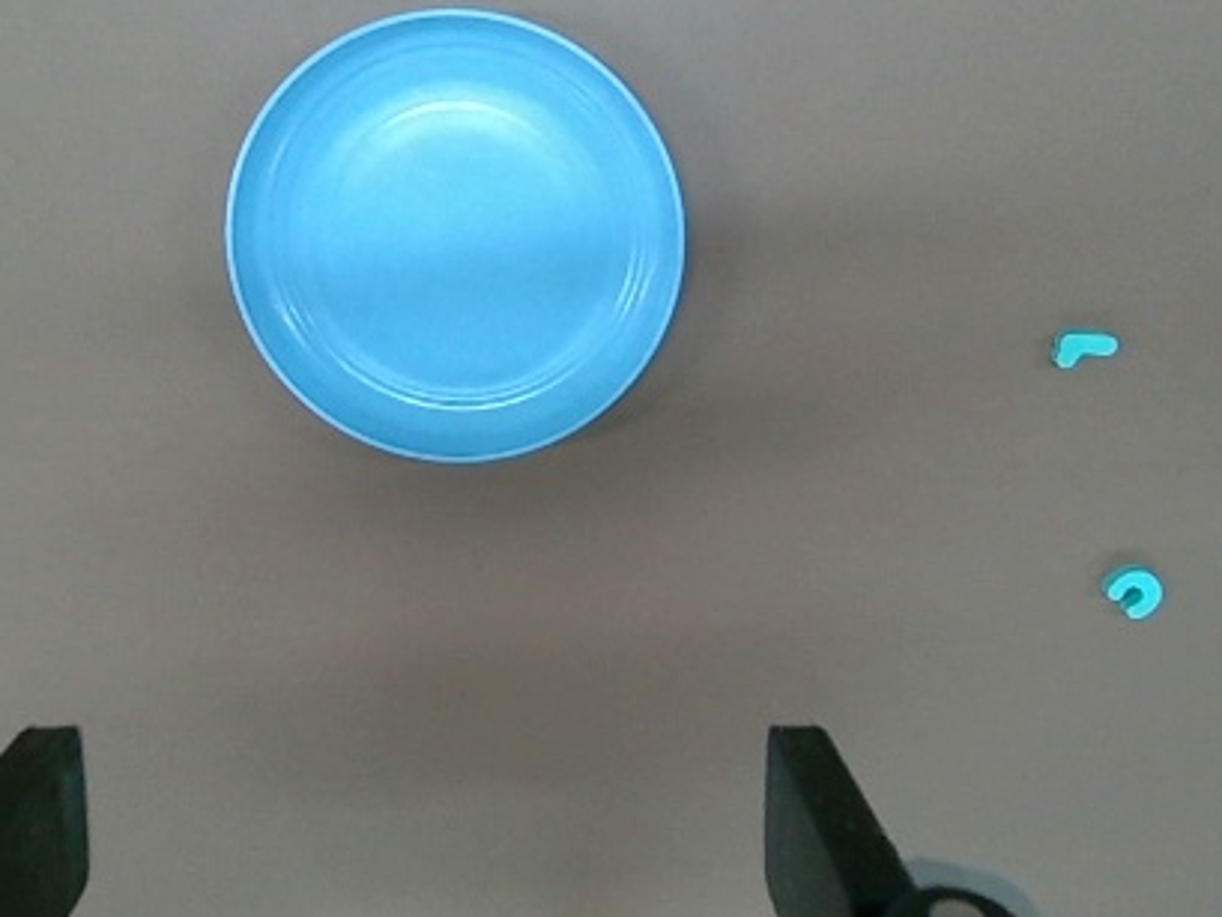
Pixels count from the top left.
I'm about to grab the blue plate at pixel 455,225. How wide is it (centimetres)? 19.5 cm
